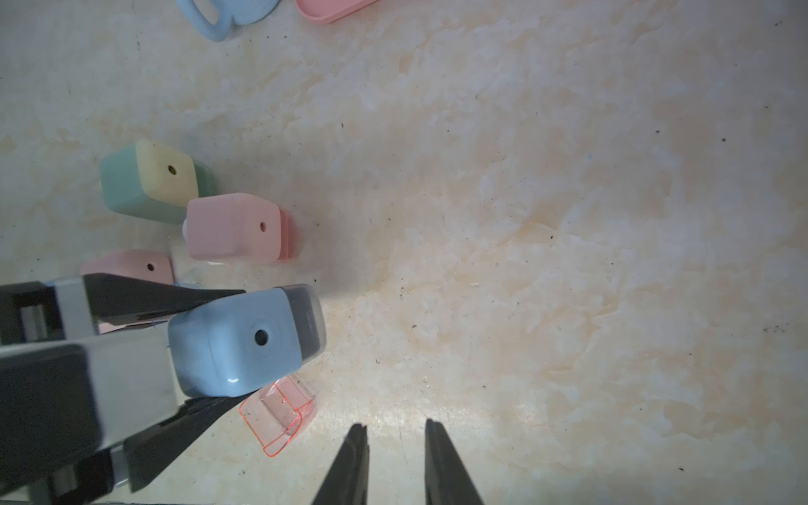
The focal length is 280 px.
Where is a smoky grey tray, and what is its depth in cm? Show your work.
Position in the image: (309, 321)
Endpoints: (296, 284), (318, 354)
Size in pixels = √((318 − 296)² + (354 − 284)²) = 73 px
True size ≈ 4.9 cm
Depth = focal length × true size / size in pixels = 280 × 4.9 / 73 = 18.8 cm
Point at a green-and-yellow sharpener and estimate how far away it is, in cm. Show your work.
Position in the image: (148, 181)
Endpoints: (149, 219), (166, 145)
Size in pixels = √((166 − 149)² + (219 − 145)²) = 76 px
True size ≈ 7.5 cm
Depth = focal length × true size / size in pixels = 280 × 7.5 / 76 = 27.6 cm
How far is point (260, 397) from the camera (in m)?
0.318
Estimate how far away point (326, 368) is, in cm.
30.3
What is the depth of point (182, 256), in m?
0.344
